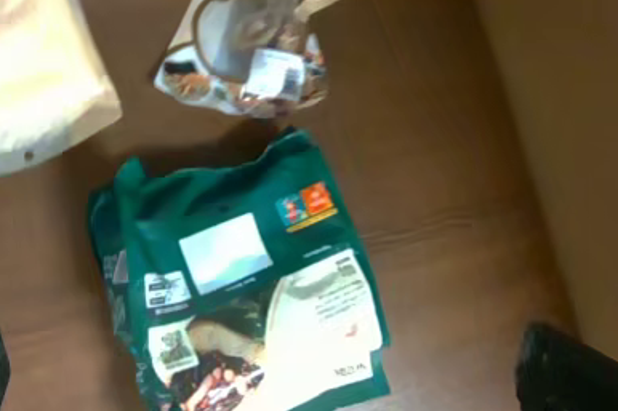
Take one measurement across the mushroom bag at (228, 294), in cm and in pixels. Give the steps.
Real size ≈ 19.7 cm
Edge pixels: (114, 323), (367, 260)
Apparent size = √((367 - 114)² + (323 - 260)²) = 261 px
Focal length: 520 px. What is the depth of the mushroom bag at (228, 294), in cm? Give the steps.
Depth = focal length · real size / apparent size = 520 · 19.7 / 261 = 39.2 cm
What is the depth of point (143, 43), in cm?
46.4
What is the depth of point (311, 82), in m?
0.472
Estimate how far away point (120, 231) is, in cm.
36.4
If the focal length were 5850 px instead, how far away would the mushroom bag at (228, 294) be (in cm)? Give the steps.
Depth = focal length · real size / apparent size = 5850 · 19.7 / 261 = 441.6 cm
